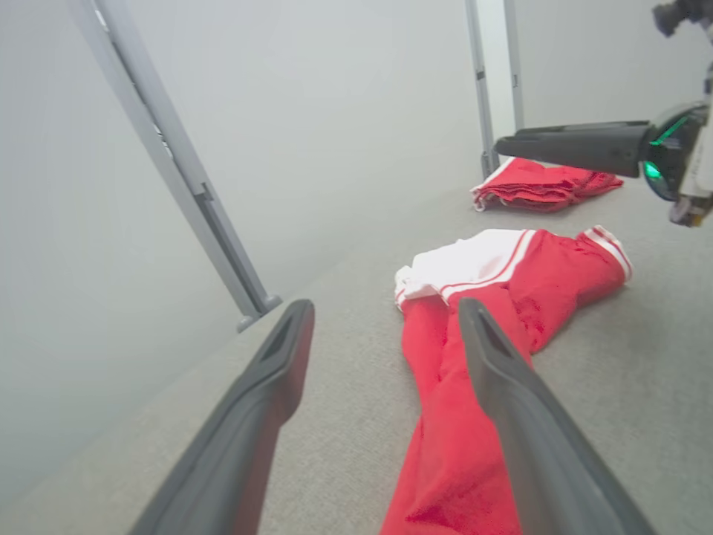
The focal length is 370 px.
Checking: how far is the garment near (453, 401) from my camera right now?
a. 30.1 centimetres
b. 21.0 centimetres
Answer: b
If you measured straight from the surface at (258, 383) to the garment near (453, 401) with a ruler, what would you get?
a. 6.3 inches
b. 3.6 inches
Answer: a
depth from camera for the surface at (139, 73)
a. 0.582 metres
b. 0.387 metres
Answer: a
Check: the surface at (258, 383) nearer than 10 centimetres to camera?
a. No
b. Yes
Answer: b
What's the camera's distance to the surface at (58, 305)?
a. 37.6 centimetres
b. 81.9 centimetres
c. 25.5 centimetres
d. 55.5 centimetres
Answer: d
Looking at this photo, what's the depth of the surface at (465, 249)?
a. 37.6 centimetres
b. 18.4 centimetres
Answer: a
